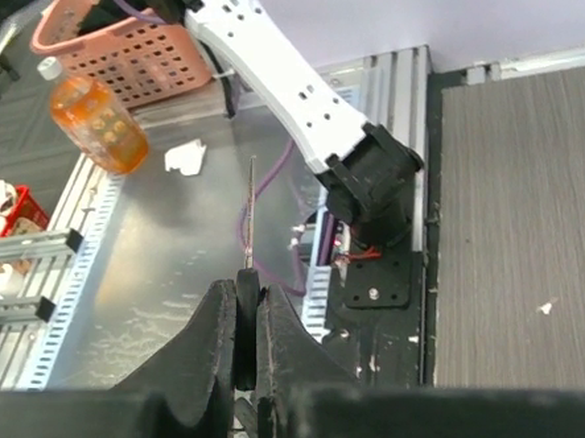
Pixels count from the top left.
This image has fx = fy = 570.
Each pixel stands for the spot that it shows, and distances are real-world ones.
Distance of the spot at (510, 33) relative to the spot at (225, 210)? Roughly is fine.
Approx. 45 centimetres.

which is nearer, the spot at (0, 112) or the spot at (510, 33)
The spot at (510, 33).

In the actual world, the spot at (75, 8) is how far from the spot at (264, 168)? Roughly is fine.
Approx. 50 centimetres.

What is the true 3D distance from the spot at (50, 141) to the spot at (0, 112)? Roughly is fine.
Approx. 64 centimetres.

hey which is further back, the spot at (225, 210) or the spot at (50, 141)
The spot at (50, 141).

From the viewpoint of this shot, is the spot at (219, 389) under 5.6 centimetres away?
Nope.

